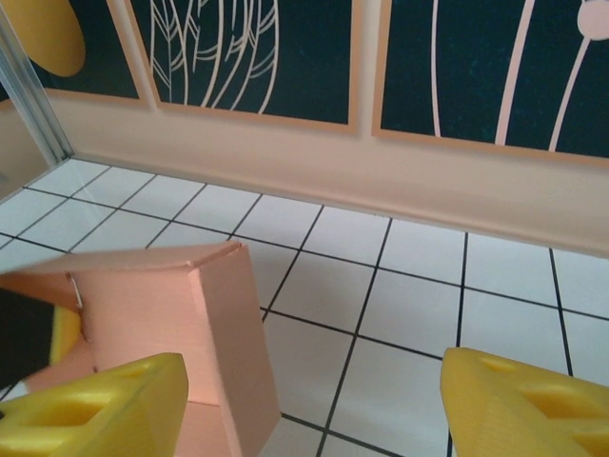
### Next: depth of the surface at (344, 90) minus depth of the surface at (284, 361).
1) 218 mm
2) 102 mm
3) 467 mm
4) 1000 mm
2

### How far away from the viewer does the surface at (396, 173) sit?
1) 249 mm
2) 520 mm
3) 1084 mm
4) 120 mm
2

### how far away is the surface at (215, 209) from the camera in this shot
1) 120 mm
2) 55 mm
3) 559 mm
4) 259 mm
3

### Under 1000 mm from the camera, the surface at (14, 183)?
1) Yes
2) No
1

